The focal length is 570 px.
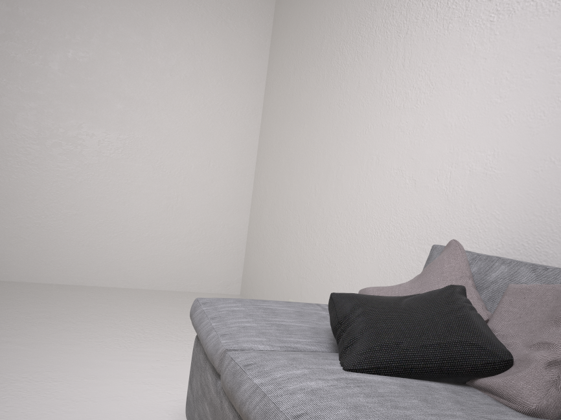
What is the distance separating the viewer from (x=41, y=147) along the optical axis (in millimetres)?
4707

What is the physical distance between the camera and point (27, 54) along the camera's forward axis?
4.65 metres

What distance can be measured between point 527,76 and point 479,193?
1.64 feet

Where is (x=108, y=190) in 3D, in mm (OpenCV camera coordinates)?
(-1449, -164, 4896)

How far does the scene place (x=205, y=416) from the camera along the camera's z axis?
1600mm

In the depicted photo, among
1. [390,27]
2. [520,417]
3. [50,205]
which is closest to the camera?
[520,417]

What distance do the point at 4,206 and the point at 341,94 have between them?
112 inches

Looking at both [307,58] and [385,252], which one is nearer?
[385,252]

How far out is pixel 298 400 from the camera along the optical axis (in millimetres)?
1151

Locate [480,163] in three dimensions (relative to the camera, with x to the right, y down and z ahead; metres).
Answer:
(0.84, -0.19, 2.37)

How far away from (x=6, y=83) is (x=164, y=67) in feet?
4.09

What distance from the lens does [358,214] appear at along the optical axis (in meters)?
3.33

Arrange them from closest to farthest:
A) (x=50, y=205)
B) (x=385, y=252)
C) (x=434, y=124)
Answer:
(x=434, y=124) < (x=385, y=252) < (x=50, y=205)

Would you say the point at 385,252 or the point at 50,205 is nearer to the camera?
the point at 385,252

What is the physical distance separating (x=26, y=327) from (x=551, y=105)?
2.88 m

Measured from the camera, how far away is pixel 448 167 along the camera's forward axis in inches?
101

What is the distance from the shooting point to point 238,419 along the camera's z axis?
1.34 metres

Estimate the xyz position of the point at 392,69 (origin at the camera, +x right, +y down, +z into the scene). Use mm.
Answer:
(618, -778, 3159)

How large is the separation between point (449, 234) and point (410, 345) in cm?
126

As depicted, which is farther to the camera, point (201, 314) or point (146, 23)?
point (146, 23)

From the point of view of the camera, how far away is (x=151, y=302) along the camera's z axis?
4.45 meters

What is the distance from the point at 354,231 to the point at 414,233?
64 cm

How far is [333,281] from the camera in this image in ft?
11.6
